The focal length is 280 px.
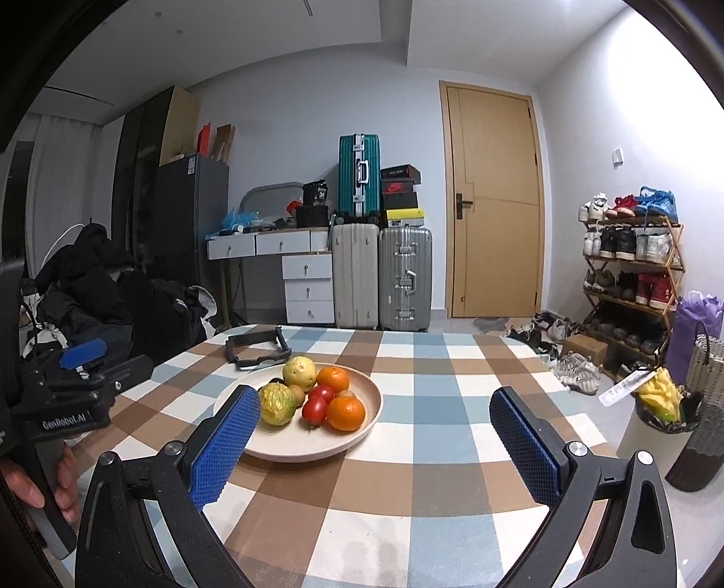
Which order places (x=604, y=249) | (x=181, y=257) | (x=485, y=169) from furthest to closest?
(x=485, y=169) > (x=181, y=257) > (x=604, y=249)

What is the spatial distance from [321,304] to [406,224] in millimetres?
891

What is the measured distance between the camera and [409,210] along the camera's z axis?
2075 mm

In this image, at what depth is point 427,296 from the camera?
1.93m

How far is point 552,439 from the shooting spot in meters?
0.06

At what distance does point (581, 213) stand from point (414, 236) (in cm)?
132.8

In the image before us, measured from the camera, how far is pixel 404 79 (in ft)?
7.78

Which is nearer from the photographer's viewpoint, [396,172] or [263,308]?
[396,172]

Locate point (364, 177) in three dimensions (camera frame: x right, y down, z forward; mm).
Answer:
(10, -868, 1952)

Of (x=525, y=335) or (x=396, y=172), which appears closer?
(x=525, y=335)

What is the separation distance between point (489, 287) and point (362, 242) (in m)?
1.55

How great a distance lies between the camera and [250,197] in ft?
8.46

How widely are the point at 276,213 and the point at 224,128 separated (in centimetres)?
127.4

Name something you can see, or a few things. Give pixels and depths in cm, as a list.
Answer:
- stacked shoeboxes (399, 189): 211.1 cm

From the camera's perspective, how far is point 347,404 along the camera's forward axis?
28.6 centimetres

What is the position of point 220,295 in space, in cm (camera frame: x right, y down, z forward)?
(-135.3, -0.2, 242.2)

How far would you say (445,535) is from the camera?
14.5 centimetres

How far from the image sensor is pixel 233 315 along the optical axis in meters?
2.52
